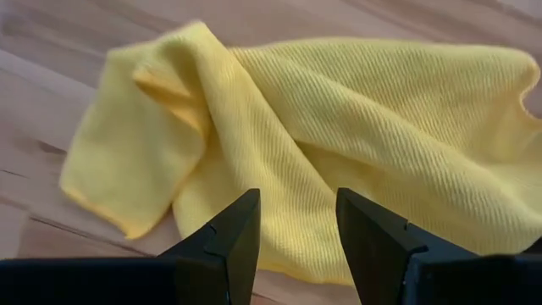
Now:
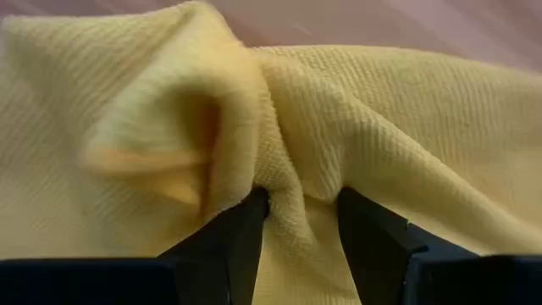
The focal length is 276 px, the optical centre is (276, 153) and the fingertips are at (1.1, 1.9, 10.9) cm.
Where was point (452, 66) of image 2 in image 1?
[359, 45]
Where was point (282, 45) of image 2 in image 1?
[254, 46]
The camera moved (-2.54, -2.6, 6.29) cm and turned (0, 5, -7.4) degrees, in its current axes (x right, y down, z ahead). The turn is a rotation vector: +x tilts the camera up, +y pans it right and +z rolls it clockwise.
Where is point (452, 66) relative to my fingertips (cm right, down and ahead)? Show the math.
In image 1: (359, 45)
Lens distortion: small
Corrected for the turn = (359, 45) rotated by (0, -5, 7.4) degrees = (346, 57)
Shift in x = 346 − 452 = -106 px
Pixels from centre = 346 − 276 = 70 px
Depth = (focal length × move right − pixels from centre × move ahead) ÷ shift = (276 × (-2.54) − 70 × 6.29) ÷ (-106) = (-701.04 − 440.3) ÷ (-106) = -1141.34 ÷ (-106) = 10.8 cm
Right of the camera = (x − centre x) × depth ÷ focal length = (452 − 276) × 10.8 ÷ 276 = 6.9 cm
Down from the camera = (y − centre y) × depth ÷ focal length = (66 − 153) × 10.8 ÷ 276 = -3.4 cm
From the fingertips = (right, down, depth) − fingertips = (6.9, -3.4, 10.8) − (1.1, 1.9, 10.9) = (5.8, -5.3, -0.1) cm
Would the fingertips close on that exact spot? no
